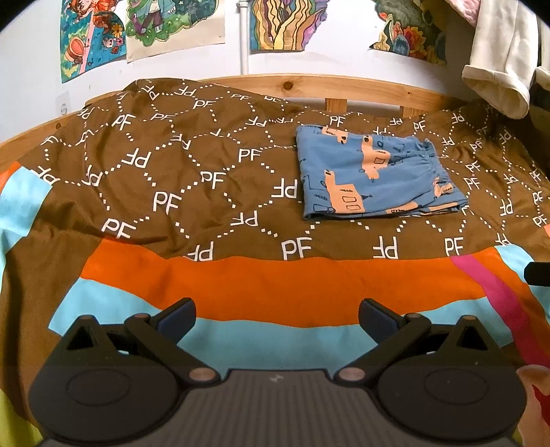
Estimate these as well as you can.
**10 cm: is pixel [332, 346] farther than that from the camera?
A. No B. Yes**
B.

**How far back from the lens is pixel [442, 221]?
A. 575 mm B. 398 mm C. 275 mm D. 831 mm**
C.

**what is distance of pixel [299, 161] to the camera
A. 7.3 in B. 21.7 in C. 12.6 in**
C.

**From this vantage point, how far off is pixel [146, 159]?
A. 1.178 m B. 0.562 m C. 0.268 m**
C.

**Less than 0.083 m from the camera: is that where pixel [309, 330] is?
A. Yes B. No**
B.

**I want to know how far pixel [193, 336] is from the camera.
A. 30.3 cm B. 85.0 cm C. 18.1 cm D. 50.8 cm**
C.

